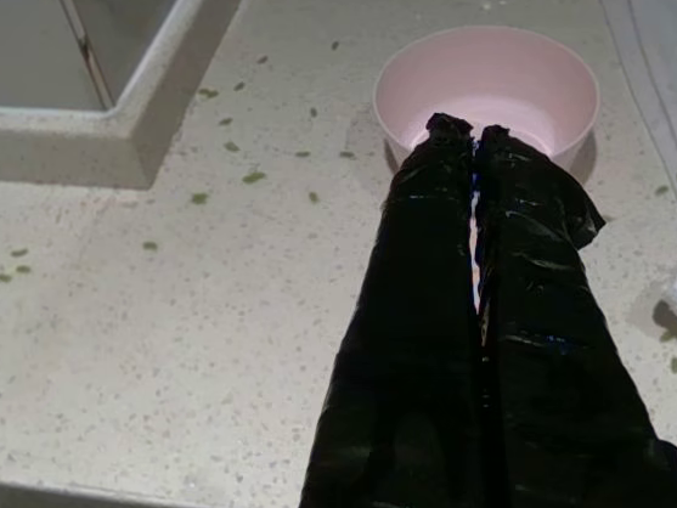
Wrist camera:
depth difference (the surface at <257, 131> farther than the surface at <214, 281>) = 7.2 cm
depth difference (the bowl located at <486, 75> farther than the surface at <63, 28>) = 6.7 cm
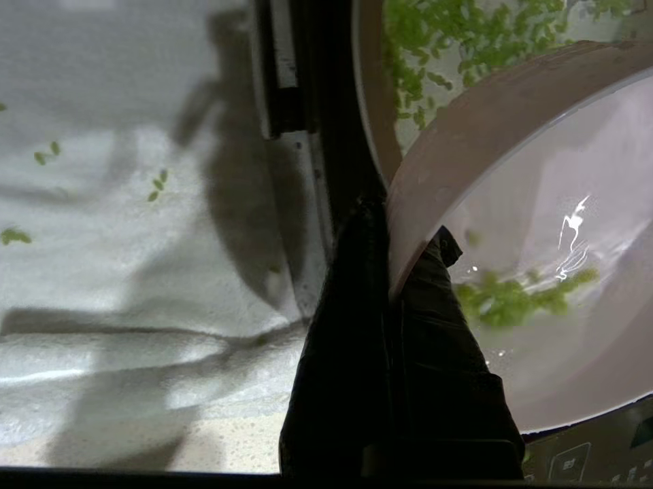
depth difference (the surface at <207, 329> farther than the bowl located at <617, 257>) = 16.7 cm
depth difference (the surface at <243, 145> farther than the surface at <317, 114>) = 14.7 cm
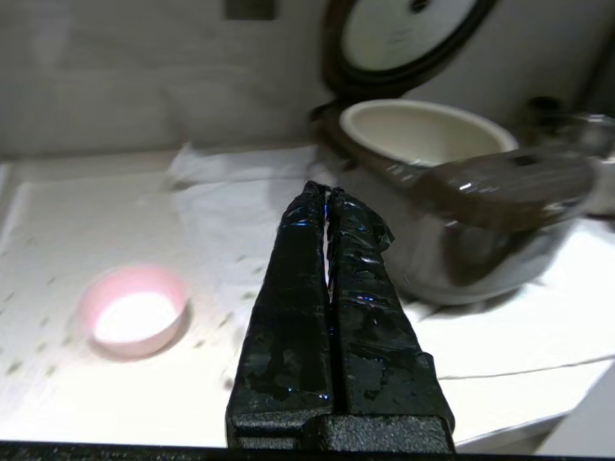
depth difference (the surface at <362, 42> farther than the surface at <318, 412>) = 50.9 cm
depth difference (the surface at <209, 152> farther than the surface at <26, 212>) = 15.1 cm
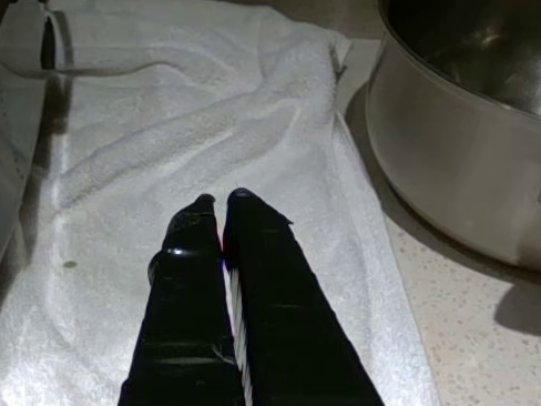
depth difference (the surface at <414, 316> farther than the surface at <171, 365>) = 31.4 cm
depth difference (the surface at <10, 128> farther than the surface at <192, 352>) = 25.2 cm
